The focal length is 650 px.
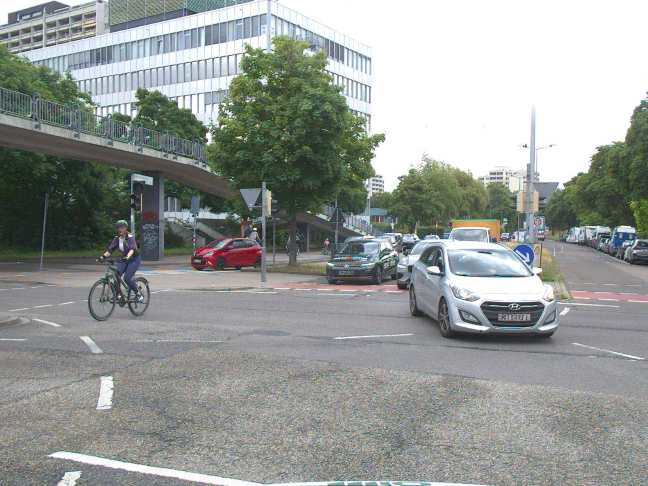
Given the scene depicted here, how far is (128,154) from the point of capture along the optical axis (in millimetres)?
31296

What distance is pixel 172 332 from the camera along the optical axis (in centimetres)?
1051

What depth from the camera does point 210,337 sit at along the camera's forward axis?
10.2 meters

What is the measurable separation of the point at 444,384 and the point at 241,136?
64.8ft

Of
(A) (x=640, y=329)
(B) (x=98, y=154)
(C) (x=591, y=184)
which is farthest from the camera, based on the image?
(C) (x=591, y=184)

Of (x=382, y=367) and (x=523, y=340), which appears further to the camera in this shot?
(x=523, y=340)

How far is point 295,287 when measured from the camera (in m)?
20.2

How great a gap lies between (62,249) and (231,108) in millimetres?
20091

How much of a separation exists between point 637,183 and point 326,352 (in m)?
34.3

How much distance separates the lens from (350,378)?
7.25 meters

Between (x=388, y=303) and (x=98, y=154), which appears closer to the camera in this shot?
(x=388, y=303)

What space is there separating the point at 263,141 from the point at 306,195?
9.48ft

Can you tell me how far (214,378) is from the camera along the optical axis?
708 centimetres

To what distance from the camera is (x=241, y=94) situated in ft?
85.6

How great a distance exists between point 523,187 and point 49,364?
15.5 m

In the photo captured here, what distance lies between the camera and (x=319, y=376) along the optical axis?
7373 mm

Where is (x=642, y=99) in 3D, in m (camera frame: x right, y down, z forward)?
(19.06, -8.22, 38.59)

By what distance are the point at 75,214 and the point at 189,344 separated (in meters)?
36.3

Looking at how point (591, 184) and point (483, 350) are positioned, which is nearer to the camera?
point (483, 350)

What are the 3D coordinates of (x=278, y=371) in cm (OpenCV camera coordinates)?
(-51, 138, 739)

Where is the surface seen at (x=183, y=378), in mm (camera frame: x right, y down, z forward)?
(-1506, 1376, 7057)

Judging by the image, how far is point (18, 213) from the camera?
39.8 m

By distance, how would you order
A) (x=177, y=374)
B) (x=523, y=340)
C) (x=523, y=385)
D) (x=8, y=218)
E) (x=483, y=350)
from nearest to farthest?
(x=523, y=385) → (x=177, y=374) → (x=483, y=350) → (x=523, y=340) → (x=8, y=218)
